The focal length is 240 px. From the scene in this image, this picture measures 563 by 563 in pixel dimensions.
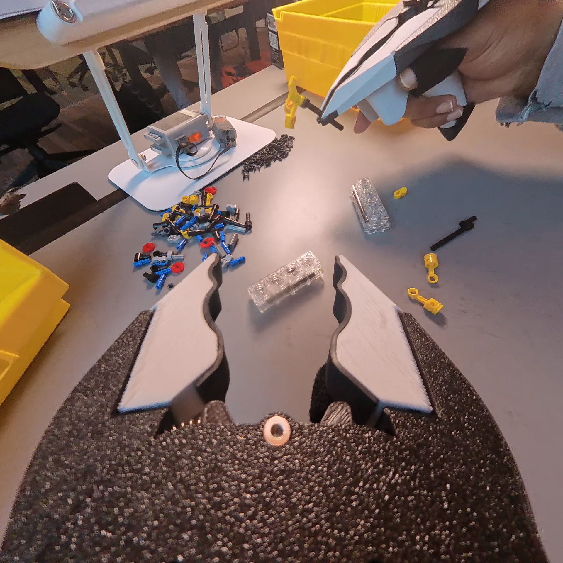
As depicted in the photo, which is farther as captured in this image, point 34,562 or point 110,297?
point 110,297

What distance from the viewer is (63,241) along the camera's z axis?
28.5cm

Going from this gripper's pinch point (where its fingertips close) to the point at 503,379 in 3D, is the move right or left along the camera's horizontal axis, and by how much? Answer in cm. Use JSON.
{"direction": "right", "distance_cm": 14.4}

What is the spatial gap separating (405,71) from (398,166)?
113mm

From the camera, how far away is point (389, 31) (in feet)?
0.65

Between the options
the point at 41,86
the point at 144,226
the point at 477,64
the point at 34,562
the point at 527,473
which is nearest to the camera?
the point at 34,562

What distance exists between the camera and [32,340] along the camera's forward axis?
189 millimetres

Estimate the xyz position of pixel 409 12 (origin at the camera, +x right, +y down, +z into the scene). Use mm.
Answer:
(108, -227, 199)

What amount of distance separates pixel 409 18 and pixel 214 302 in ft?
0.95

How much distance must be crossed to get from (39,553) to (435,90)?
348mm

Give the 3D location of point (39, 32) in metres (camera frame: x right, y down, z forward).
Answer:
(-0.177, -0.182, 0.173)

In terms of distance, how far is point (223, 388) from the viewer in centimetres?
8.3

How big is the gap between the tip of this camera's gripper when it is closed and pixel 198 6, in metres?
0.30

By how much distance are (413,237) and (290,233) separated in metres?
0.12

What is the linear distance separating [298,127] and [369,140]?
116 millimetres

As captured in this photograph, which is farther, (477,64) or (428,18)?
(477,64)

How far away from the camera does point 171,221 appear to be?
26.1cm

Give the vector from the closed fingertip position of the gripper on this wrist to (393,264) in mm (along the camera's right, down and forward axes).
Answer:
(101, -1, 60)

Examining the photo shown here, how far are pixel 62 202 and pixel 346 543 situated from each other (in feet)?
1.51

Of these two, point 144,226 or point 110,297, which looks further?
point 144,226

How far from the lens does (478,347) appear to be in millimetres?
166

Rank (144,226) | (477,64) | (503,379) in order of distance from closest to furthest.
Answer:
(503,379) < (477,64) < (144,226)

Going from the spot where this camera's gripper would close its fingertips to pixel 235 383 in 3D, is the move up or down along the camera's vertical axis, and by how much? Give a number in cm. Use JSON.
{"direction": "down", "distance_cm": 8.8}

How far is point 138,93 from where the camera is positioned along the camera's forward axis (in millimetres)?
1353

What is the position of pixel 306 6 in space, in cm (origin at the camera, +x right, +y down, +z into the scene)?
(4.6, -49.9, 42.9)

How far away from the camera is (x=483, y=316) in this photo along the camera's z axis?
0.582 ft

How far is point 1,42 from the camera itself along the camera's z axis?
0.16 meters
